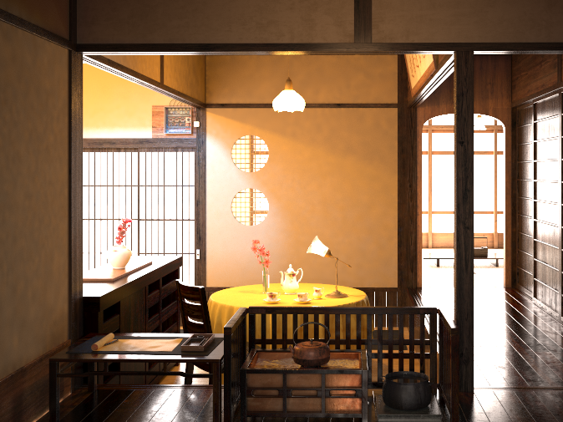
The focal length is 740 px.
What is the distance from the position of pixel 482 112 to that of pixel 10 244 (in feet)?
18.8

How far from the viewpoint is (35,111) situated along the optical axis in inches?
156

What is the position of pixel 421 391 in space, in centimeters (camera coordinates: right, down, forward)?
(73, 94, 389)

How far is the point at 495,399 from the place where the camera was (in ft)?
13.7

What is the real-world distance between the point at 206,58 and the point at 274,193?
1686mm

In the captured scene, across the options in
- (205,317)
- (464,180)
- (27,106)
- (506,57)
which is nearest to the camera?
(27,106)

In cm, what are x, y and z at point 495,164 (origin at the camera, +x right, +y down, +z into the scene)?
(358, -78, 1212)

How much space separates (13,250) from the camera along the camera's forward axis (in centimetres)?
374

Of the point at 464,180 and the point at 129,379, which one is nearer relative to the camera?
the point at 464,180

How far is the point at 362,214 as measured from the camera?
8.22m

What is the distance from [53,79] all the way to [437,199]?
43.1ft

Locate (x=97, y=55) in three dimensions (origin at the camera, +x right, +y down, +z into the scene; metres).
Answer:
(-1.18, -1.00, 4.82)

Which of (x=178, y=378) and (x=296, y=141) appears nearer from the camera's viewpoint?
(x=178, y=378)

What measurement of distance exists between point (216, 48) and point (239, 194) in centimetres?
707

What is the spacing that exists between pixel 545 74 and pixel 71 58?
4.27 m

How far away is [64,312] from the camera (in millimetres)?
4401

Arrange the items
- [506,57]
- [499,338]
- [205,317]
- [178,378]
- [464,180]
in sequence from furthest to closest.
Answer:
[506,57] → [178,378] → [499,338] → [205,317] → [464,180]

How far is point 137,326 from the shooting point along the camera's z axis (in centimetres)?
550

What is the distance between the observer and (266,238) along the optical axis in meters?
8.34

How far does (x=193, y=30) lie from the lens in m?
4.39

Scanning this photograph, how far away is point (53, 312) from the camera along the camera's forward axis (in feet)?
13.9

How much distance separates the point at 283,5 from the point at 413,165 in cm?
413
